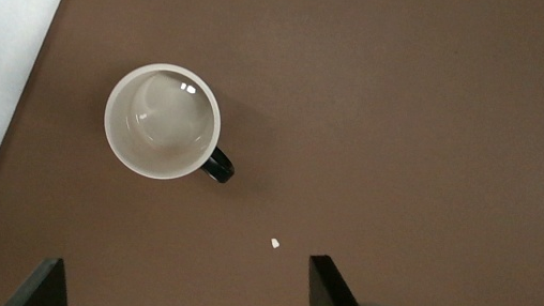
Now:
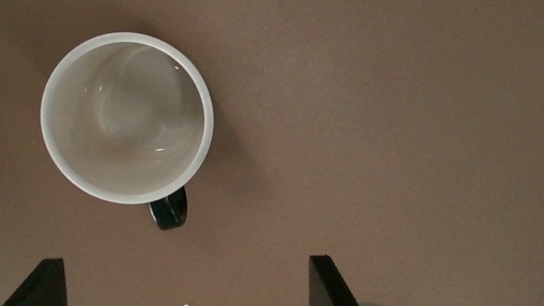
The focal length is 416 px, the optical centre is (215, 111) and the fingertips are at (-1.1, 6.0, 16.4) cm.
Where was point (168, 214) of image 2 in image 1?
[220, 170]
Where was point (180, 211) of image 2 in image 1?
[227, 165]
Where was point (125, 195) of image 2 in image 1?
[180, 170]
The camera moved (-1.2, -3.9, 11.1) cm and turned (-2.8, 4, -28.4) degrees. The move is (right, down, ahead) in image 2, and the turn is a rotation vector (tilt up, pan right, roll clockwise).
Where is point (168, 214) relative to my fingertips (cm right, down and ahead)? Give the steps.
In image 1: (220, 170)
Lens distortion: small
Corrected for the turn = (220, 170) rotated by (2.8, -4, 28.4) degrees = (168, 139)
Shift in y = 139 - 214 = -75 px
Pixels from centre = 139 - 111 = 28 px
Depth = (focal length · move down - pixels from centre · move ahead) / shift = (416 · (-3.9) - 28 · 11.1) / (-75) = (-1622.4 - 310.8) / (-75) = -1933.2 / (-75) = 25.8 cm
Right of the camera = (x - centre x) · depth / focal length = (168 - 215) · 25.8 / 416 = -2.9 cm
Down from the camera = (y - centre y) · depth / focal length = (214 - 111) · 25.8 / 416 = 6.4 cm
Offset = (right, down, depth) - fingertips = (-2.9, 6.4, 25.8) - (-1.1, 6.0, 16.4) = (-1.8, 0.4, 9.4) cm
Between the fingers? no
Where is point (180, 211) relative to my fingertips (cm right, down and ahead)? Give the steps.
In image 1: (227, 165)
Lens distortion: small
Corrected for the turn = (227, 165) rotated by (2.8, -4, 28.4) degrees = (177, 138)
Shift in y = 138 - 211 = -73 px
Pixels from centre = 138 - 111 = 27 px
Depth = (focal length · move down - pixels from centre · move ahead) / shift = (416 · (-3.9) - 27 · 11.1) / (-73) = (-1622.4 - 299.7) / (-73) = -1922.1 / (-73) = 26.3 cm
Right of the camera = (x - centre x) · depth / focal length = (180 - 215) · 26.3 / 416 = -2.2 cm
Down from the camera = (y - centre y) · depth / focal length = (211 - 111) · 26.3 / 416 = 6.3 cm
Offset = (right, down, depth) - fingertips = (-2.2, 6.3, 26.3) - (-1.1, 6.0, 16.4) = (-1.1, 0.3, 9.9) cm
Between the fingers? no
